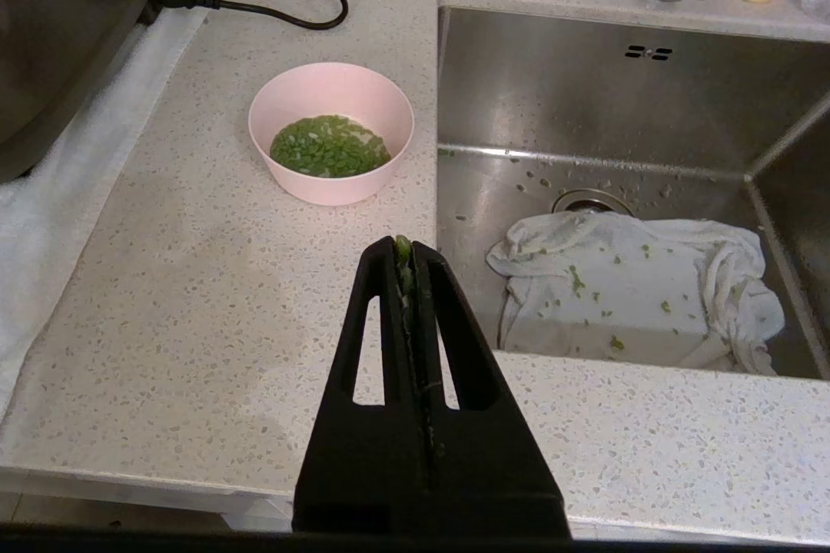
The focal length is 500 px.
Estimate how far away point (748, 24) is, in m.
0.497
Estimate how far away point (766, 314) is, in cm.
53.9
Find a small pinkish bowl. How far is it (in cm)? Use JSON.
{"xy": [321, 89], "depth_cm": 38.8}
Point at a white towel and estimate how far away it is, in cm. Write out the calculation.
Position in the image: (635, 290)
Edge pixels: (506, 277), (779, 301)
Size in the image = √((779 − 506)² + (301 − 277)²) = 274 px
True size ≈ 30.2 cm
Depth = focal length × true size ÷ size in the image = 500 × 30.2 ÷ 274 = 55.1 cm
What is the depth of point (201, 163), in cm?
38.1
